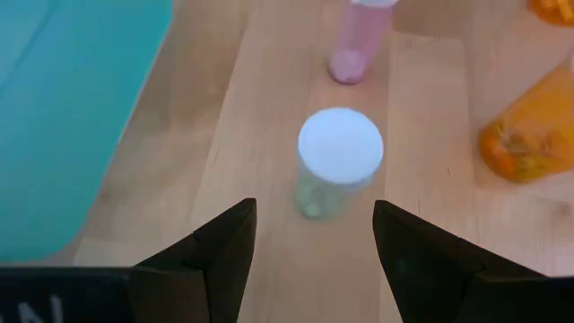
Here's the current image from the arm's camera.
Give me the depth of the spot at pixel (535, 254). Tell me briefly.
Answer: It's 0.139 m away.
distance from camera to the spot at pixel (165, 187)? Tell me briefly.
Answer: The camera is 0.147 m from the spot at pixel (165, 187).
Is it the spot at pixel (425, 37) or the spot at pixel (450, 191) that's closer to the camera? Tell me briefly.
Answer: The spot at pixel (450, 191) is nearer the lens.
